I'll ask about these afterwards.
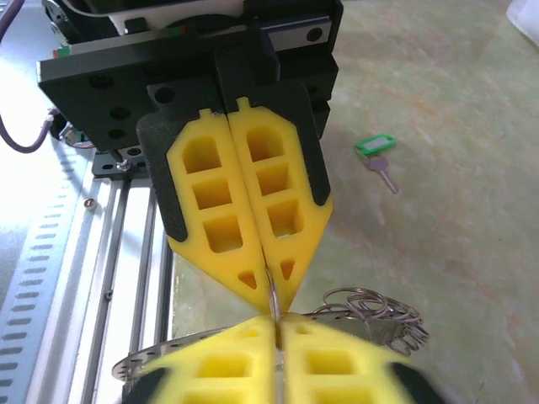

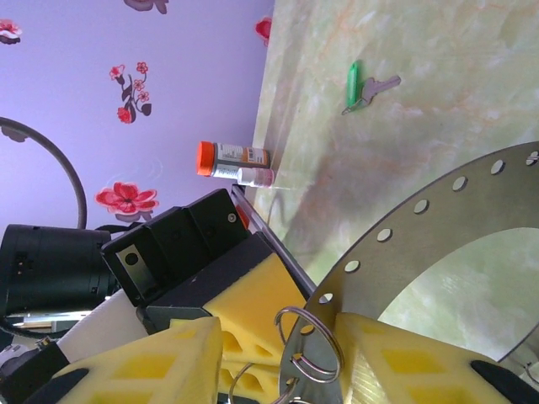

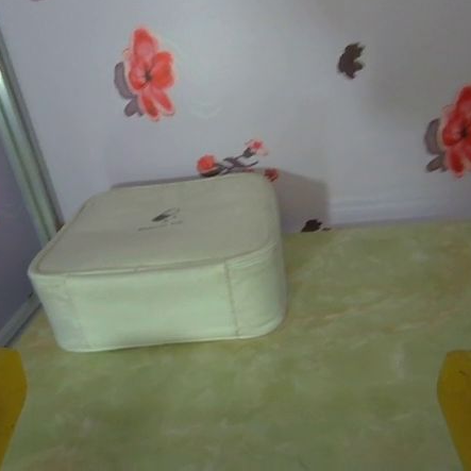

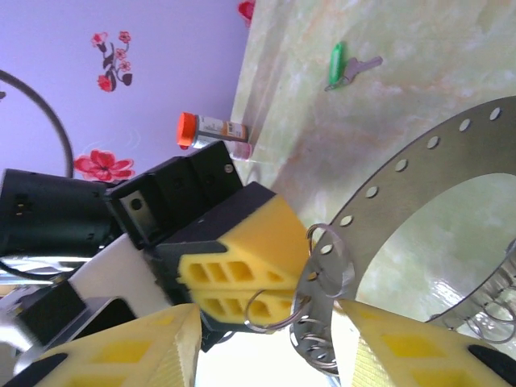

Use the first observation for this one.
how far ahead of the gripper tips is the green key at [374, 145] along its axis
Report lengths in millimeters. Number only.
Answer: 273
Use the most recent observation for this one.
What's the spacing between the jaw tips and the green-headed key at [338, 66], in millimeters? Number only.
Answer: 285
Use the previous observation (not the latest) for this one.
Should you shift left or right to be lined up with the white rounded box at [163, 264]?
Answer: left
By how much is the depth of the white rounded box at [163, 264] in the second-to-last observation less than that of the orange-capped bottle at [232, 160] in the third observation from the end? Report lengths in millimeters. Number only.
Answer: 102
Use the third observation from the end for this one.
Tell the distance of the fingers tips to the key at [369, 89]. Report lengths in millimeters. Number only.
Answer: 256
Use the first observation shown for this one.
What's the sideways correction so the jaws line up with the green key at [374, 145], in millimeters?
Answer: right: 108
